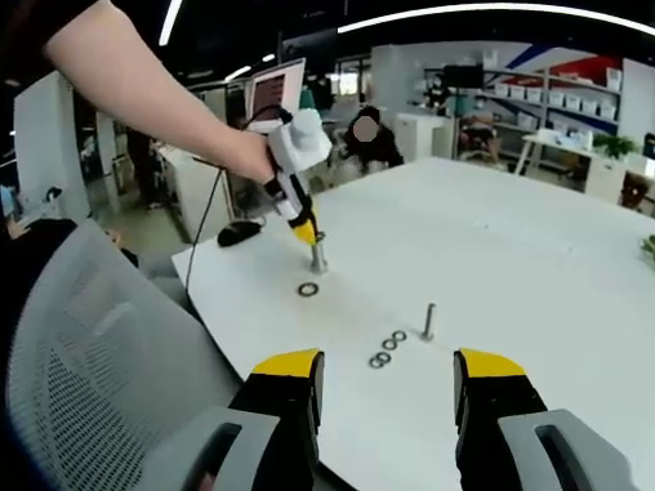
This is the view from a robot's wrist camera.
Query: How much distance separates the camera from the white counter at <565, 311>, in feet?
Result: 1.0 feet.
Query: Camera-wise, pixel <384, 369> or pixel <439, 101>, which is closer?
Result: Pixel <384, 369>.
Query: Tell me the distance from the viewpoint to pixel <410, 9>. Give it in feet.
Result: 10.0 feet.
Query: Looking at this photo, would you say pixel <400, 188> is nearer to the camera than pixel <526, 303>?
Result: No.
Query: Which of these two is further from the camera: pixel <570, 93>, pixel <261, 61>?
Result: Pixel <261, 61>.
